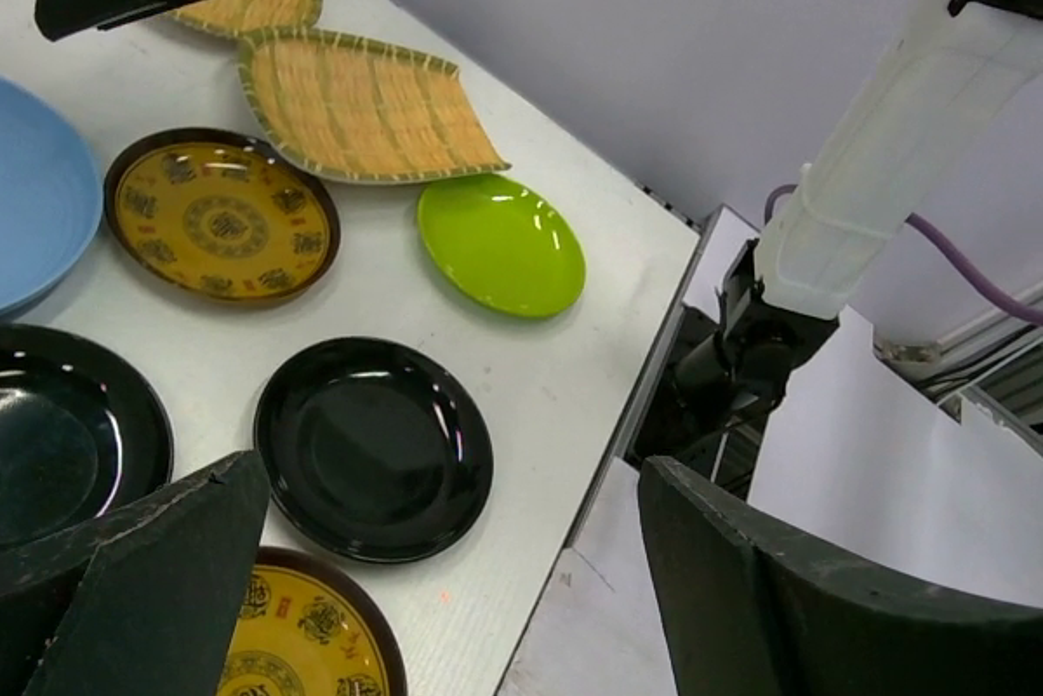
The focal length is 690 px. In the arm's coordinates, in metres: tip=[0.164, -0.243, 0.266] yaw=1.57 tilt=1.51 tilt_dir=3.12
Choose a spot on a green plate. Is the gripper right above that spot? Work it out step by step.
Green plate: at (492, 234)
Spot straight below the gripper: (255, 694)
Offset right in the image ≈ 0.122 m
Offset up in the image ≈ 0.369 m
Image right, in the arm's axes = (cos(yaw), sin(yaw)) = (cos(1.57), sin(1.57)) = (0.001, 1.000)
Image up, in the arm's axes = (-sin(yaw), cos(yaw)) = (-1.000, 0.001)
Move = offset right * image right + offset up * image up = 0.122 * (0.001, 1.000) + 0.369 * (-1.000, 0.001) = (-0.369, 0.122) m
Target = tip + move = (0.164, -0.243) + (-0.369, 0.122) = (-0.205, -0.121) m
Length of the move = sqrt((-0.369)^2 + 0.122^2) = 0.389 m
Lined up (within 0.02 m)? 0.389 >= 0.02, so no
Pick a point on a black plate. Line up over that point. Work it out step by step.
Black plate: at (372, 442)
Spot straight below the gripper: (255, 694)
Offset right in the image ≈ 0.043 m
Offset up in the image ≈ 0.150 m
Image right, in the arm's axes = (cos(yaw), sin(yaw)) = (cos(1.57), sin(1.57)) = (0.001, 1.000)
Image up, in the arm's axes = (-sin(yaw), cos(yaw)) = (-1.000, 0.001)
Move = offset right * image right + offset up * image up = 0.043 * (0.001, 1.000) + 0.150 * (-1.000, 0.001) = (-0.150, 0.043) m
Target = tip + move = (0.164, -0.243) + (-0.150, 0.043) = (0.014, -0.200) m
Length of the move = sqrt((-0.150)^2 + 0.043^2) = 0.156 m
Lined up already (within 0.02 m)? 0.156 >= 0.02, so no
